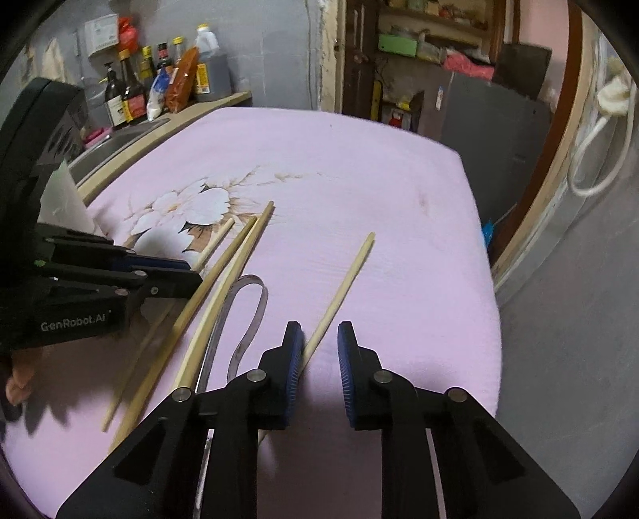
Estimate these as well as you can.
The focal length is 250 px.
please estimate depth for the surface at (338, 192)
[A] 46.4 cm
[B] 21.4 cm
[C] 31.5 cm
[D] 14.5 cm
B
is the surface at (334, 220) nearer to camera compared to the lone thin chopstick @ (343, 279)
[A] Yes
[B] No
B
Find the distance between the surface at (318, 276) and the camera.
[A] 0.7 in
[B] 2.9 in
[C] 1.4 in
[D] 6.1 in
D
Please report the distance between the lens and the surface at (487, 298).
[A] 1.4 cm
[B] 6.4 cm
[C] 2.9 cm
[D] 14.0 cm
D
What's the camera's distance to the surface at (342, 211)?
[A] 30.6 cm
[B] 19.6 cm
B
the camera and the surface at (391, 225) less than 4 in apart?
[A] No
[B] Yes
A
